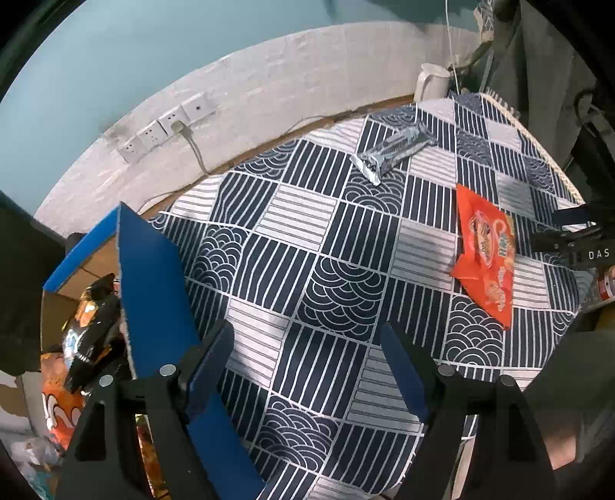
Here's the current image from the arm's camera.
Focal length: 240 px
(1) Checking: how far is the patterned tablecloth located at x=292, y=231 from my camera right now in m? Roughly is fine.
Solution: It's 0.25 m away.
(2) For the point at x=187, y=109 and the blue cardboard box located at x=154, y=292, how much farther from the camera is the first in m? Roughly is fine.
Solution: Around 0.37 m deeper.
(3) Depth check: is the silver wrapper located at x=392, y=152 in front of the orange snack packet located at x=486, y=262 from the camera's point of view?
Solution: Nope.
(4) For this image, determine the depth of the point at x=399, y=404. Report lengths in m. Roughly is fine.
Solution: It's 0.17 m away.
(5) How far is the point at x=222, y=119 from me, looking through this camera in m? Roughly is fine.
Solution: Roughly 0.64 m.
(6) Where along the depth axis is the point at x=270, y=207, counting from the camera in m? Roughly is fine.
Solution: The camera is 0.26 m from the point at x=270, y=207.
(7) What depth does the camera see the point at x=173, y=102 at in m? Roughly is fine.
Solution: It's roughly 0.50 m from the lens.
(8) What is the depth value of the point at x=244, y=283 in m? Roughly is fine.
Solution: Somewhere near 0.23 m.
